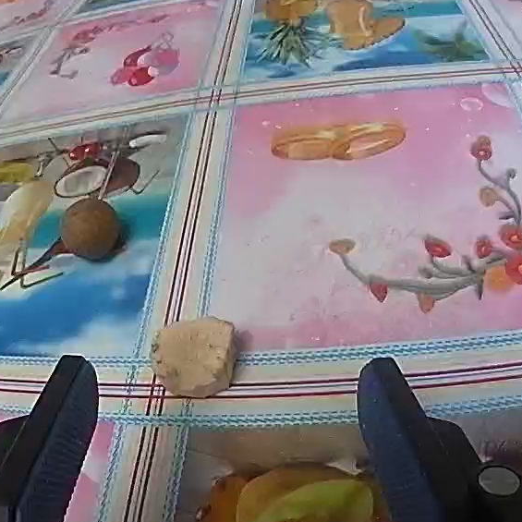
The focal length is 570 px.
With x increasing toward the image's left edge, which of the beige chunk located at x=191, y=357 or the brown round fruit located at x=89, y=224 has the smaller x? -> the beige chunk
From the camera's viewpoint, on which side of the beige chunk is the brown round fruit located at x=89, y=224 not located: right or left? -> right
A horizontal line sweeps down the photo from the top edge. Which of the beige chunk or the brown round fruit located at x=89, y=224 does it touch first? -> the brown round fruit
